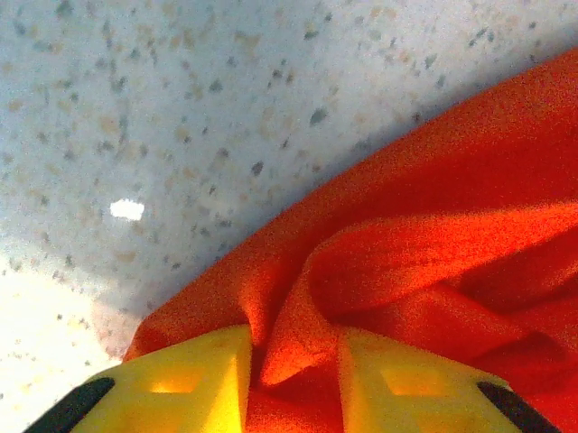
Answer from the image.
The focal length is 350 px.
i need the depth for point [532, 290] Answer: 103 mm
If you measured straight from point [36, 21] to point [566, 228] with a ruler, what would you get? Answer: 132 mm
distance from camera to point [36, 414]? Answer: 119 mm
